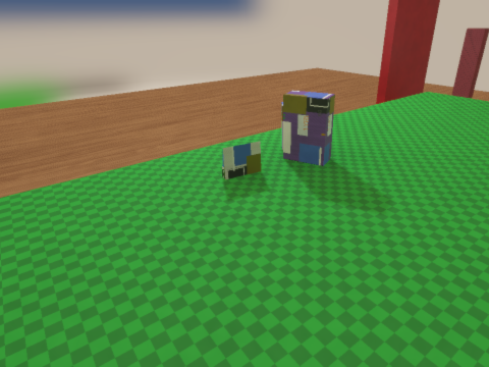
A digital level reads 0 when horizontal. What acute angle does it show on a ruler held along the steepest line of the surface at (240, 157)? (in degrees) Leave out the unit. 90
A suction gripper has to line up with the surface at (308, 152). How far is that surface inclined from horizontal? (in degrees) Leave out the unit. 90
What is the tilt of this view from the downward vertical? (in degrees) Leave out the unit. 63
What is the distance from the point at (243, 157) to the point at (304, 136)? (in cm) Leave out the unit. 11
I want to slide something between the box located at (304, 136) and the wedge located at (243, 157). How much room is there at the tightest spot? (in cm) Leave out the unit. 6
